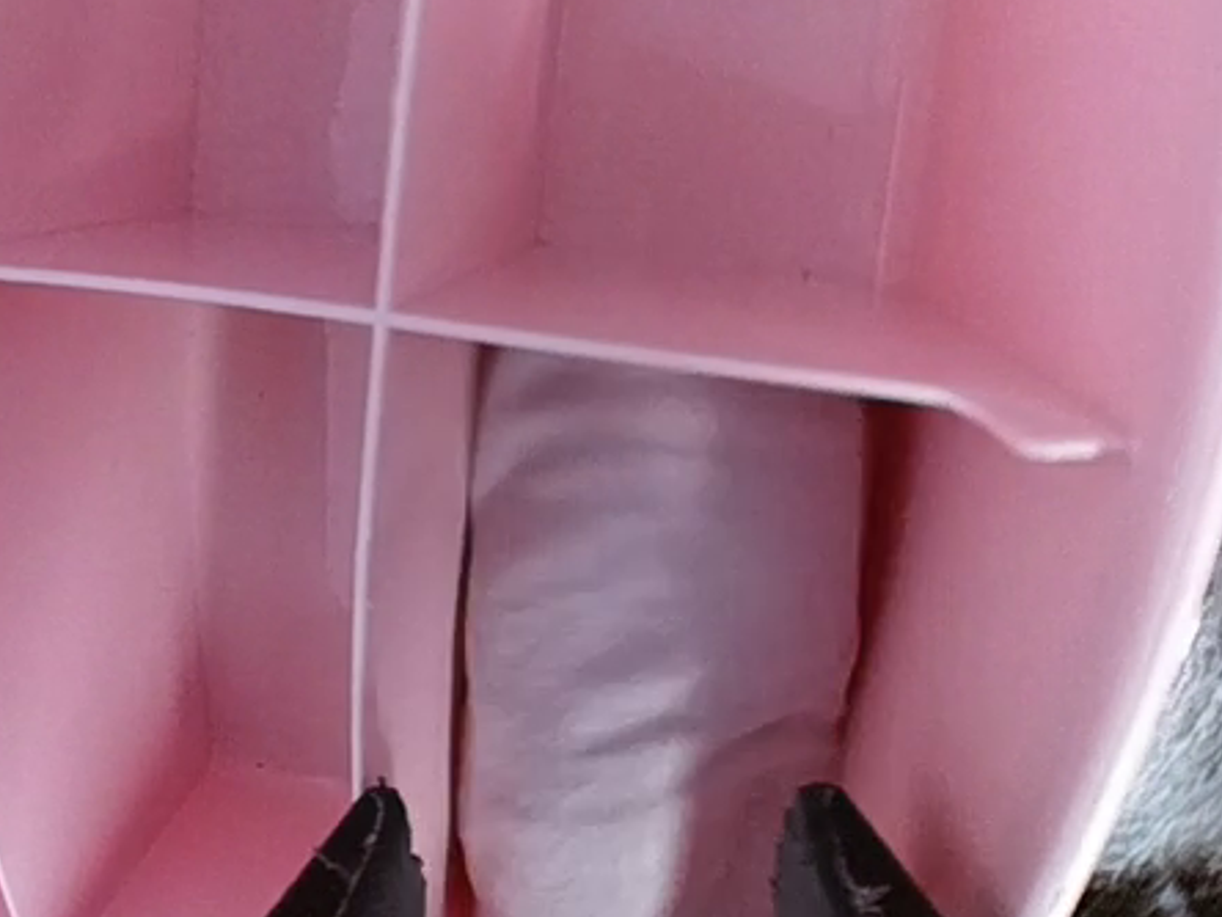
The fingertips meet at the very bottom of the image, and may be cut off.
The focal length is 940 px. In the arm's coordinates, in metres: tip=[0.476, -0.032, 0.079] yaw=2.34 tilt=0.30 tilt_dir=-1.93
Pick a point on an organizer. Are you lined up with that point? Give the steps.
Organizer: pixel (207, 86)
Where the gripper would land: (614, 797)
Gap right in the image ≈ -0.068 m
Gap up in the image ≈ 0.092 m
Image right, in the arm's axes = (cos(yaw), sin(yaw)) = (cos(2.34), sin(2.34)) = (-0.696, 0.718)
Image up, in the arm's axes = (-sin(yaw), cos(yaw)) = (-0.718, -0.696)
Move = gap right · image right + gap up · image up = -0.068 · (-0.696, 0.718) + 0.092 · (-0.718, -0.696) = (-0.019, -0.113) m
New position = tip + move = (0.476, -0.032) + (-0.019, -0.113) = (0.457, -0.145) m
Length of the move = √((-0.019)² + (-0.113)²) = 0.115 m
Lined up (within 0.02 m)? 0.115 ≥ 0.02, so no
